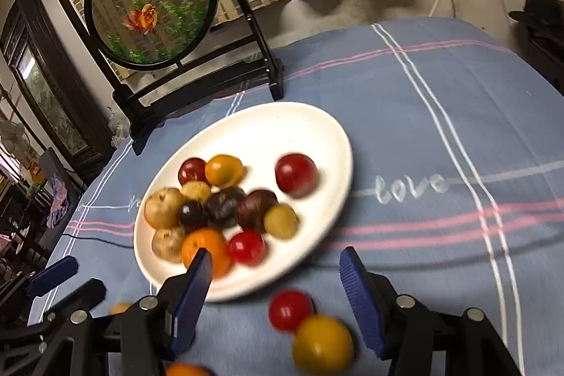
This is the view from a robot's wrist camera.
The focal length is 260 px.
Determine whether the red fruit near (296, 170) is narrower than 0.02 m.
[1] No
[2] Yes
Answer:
[1] No
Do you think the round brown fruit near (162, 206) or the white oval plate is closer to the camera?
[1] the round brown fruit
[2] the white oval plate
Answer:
[1] the round brown fruit
